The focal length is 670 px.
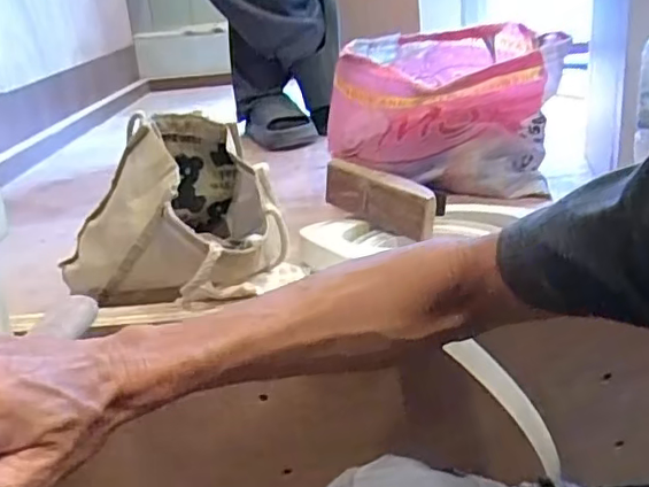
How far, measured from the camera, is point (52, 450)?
1.008 feet

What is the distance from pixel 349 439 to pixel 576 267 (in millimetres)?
320

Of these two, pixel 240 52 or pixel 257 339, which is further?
pixel 240 52

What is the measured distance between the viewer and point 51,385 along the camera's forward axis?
12.56 inches

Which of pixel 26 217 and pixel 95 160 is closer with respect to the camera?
pixel 26 217

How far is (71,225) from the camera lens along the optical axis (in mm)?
960

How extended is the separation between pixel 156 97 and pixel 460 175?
145.5 centimetres

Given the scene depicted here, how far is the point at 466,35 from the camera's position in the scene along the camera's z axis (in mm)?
1002

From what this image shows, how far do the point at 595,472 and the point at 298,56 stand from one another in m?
1.046

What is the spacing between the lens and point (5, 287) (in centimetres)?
74.3

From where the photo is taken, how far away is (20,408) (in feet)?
0.978

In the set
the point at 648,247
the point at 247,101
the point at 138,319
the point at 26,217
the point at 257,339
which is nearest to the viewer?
the point at 648,247

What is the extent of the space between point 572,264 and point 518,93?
1.925 feet

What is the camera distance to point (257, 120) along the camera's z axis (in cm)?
133.4

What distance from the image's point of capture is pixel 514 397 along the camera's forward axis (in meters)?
0.534

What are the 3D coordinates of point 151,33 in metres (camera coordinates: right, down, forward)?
(-0.585, -0.707, 2.242)

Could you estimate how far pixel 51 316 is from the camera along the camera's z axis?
441mm

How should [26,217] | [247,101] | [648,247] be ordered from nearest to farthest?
[648,247]
[26,217]
[247,101]

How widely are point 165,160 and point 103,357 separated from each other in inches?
11.93

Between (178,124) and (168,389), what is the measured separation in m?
0.424

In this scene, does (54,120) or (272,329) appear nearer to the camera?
(272,329)

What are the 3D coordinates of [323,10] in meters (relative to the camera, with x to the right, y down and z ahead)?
(-0.002, -0.456, 1.315)

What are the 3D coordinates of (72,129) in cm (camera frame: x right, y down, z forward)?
(-58.7, -26.7, 154.5)
